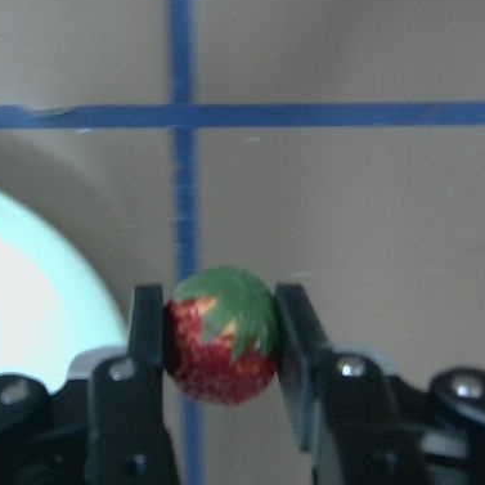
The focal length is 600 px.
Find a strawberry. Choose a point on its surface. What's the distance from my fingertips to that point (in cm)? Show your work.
Where the fingertips would meet: at (221, 320), depth ≈ 15.9 cm
Strawberry: at (220, 314), depth ≈ 13.8 cm
Ahead = object depth - fingertip depth = 13.8 - 15.9 = -2.1 cm
Right of the fingertips ≈ -0.2 cm
Down from the fingertips ≈ -0.6 cm
Distance = √(ahead² + right² + down²) = √((-2.1)² + (-0.2)² + (-0.6)²) = 2.2 cm
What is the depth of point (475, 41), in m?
0.240
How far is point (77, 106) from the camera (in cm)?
24.6
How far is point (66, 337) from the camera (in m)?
0.273
